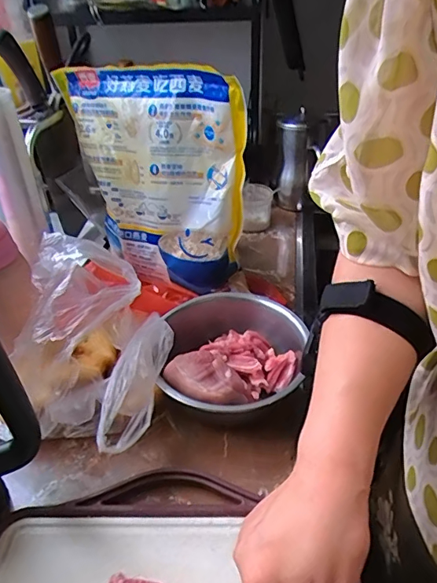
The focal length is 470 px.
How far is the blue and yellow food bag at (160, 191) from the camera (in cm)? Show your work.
Edge pixels: (148, 64), (148, 281)
Physical size ≈ 29.2 cm
Apparent size = 281 - 64 = 217 px
Depth = focal length * physical size / apparent size = 470 * 29.2 / 217 = 63.2 cm
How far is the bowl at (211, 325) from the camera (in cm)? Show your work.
Edge pixels: (158, 379), (303, 378)
Physical size ≈ 16.6 cm
Apparent size = sqrt((303 - 158)^2 + (379 - 378)^2) = 145 px
Depth = focal length * physical size / apparent size = 470 * 16.6 / 145 = 53.8 cm
